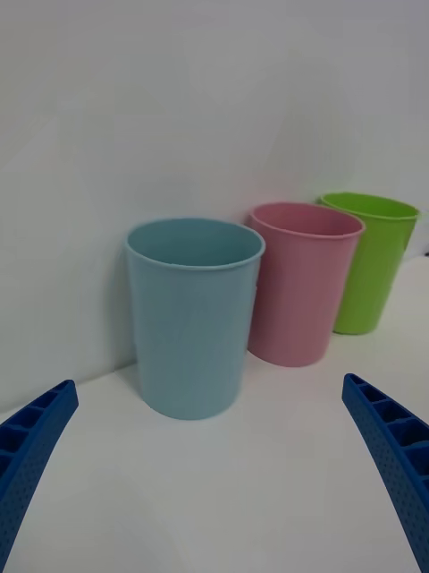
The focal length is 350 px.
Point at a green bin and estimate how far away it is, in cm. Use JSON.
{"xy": [370, 260], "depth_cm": 56.7}
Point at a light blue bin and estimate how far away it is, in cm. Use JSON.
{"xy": [191, 318], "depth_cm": 37.9}
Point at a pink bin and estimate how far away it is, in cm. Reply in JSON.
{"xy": [299, 282], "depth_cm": 48.6}
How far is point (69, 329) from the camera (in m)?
0.46
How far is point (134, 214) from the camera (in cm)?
45.4
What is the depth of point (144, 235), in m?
0.45
